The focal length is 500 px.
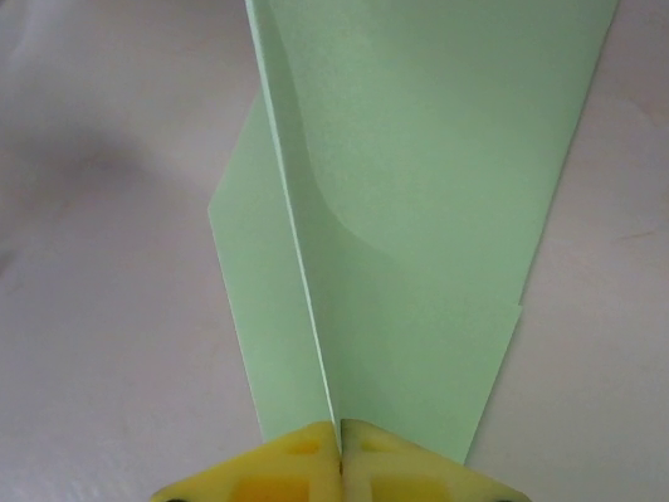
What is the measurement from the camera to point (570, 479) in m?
0.094

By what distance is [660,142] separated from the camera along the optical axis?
0.104 m

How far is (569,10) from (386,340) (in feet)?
0.296

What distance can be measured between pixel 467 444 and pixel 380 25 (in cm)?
11.5

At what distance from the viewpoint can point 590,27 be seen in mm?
117

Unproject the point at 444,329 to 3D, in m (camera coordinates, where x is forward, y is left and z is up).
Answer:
(0.113, -0.025, -0.018)

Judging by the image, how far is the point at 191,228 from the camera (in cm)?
15.9

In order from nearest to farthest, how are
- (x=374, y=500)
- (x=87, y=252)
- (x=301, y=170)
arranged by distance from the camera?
(x=374, y=500)
(x=301, y=170)
(x=87, y=252)

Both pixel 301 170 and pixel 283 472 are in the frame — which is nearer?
pixel 283 472

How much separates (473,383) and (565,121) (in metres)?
0.063

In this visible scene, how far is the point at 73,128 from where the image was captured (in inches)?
8.07

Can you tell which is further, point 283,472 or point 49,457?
point 49,457

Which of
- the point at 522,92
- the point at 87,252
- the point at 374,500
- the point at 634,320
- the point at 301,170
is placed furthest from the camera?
the point at 87,252

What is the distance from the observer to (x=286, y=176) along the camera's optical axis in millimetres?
146

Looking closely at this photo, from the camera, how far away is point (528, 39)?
0.122m

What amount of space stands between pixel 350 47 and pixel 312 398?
10.1 cm

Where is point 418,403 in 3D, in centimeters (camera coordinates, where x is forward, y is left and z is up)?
(11.1, -1.9, -3.5)

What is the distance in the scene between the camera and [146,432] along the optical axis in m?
0.145

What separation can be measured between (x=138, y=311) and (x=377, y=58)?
0.353ft

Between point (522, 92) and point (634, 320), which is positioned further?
point (522, 92)

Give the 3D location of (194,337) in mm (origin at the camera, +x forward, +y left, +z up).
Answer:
(147, 42, -26)

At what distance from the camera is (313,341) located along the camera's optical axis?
128mm

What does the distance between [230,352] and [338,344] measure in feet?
0.114
